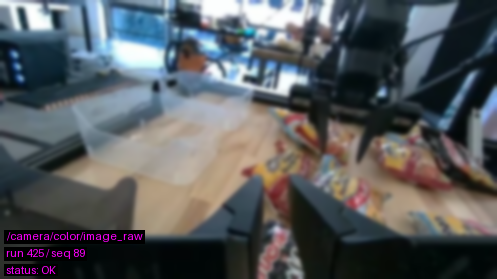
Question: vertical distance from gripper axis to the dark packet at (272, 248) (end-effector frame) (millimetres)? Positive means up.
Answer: -105

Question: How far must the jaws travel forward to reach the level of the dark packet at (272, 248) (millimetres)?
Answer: 76

